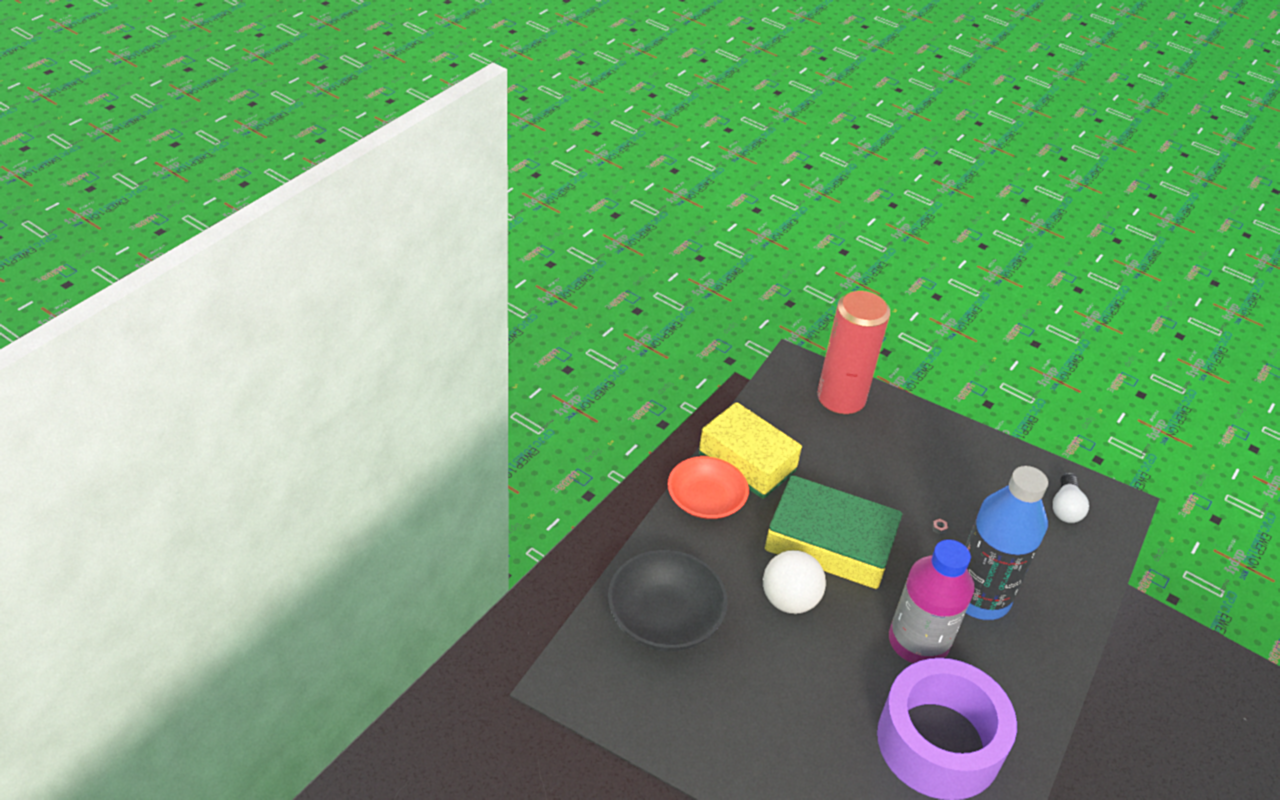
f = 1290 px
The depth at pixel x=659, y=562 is 1.19 m.
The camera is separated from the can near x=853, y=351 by 1.31 m.
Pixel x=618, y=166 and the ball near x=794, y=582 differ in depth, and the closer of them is the ball near x=794, y=582.
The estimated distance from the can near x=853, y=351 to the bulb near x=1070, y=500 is 0.26 m.
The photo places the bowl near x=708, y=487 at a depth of 1.29 m.
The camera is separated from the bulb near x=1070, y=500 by 1.27 m.
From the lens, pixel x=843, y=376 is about 1.34 m away.
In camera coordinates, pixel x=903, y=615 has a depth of 1.14 m.
